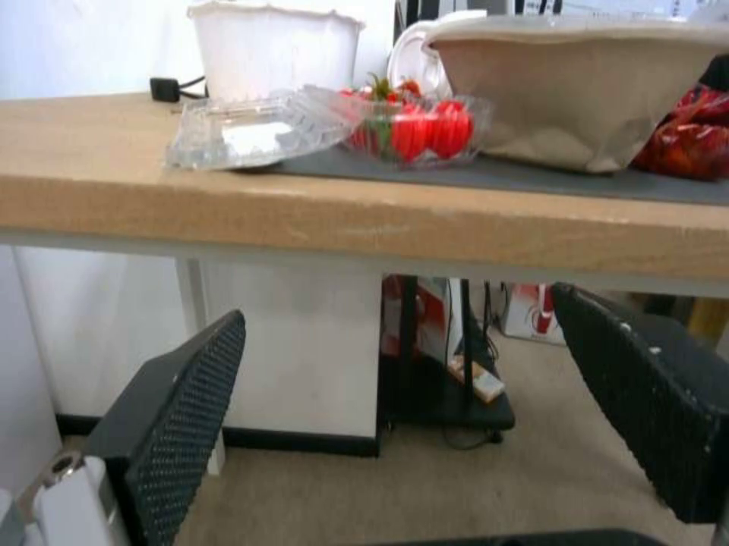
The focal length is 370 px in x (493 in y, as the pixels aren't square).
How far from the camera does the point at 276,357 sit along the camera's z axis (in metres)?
0.947

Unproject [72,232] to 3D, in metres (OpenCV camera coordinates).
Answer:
(-0.148, -0.018, 0.183)

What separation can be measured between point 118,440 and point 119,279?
3.250 feet

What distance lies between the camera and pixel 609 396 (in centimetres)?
8.9

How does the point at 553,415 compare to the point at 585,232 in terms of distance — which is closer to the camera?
the point at 585,232

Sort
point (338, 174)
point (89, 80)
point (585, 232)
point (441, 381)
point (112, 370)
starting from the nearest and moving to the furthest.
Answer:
point (585, 232), point (338, 174), point (89, 80), point (112, 370), point (441, 381)

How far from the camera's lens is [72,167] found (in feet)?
0.636

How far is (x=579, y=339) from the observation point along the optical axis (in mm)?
101

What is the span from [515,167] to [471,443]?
0.967 metres

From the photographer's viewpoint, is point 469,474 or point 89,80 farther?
point 469,474

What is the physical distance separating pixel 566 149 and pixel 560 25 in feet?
0.197

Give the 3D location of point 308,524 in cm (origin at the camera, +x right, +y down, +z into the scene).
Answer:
(-13.5, 43.5, 87.1)

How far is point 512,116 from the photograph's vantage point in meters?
0.249

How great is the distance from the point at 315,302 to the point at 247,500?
40.5cm

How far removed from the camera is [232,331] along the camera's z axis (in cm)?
10.4

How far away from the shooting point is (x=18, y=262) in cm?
87.6

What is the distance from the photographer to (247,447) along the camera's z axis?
102.7cm

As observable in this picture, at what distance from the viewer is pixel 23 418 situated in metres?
0.905

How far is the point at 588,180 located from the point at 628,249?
0.210ft

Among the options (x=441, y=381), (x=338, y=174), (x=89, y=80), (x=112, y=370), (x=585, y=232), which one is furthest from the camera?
(x=441, y=381)

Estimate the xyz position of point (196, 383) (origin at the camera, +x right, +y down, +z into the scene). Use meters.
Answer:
(-0.040, 0.018, 0.086)

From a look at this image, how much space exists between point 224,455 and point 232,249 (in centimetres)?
95.6
